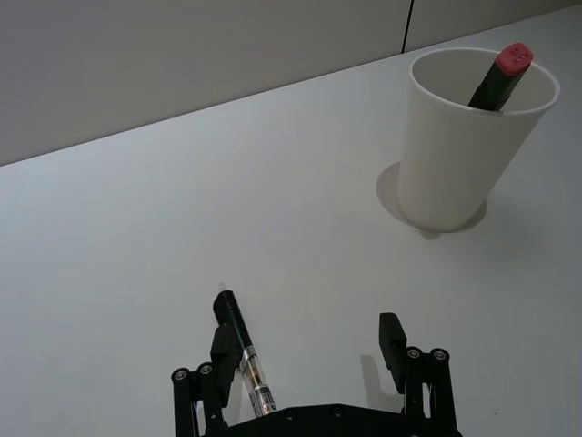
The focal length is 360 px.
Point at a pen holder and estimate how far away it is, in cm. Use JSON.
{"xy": [450, 155], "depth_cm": 22.3}
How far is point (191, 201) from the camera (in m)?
0.303
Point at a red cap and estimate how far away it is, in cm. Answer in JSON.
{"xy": [516, 57], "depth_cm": 16.3}
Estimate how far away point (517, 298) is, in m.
0.240
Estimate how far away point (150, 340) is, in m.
0.221
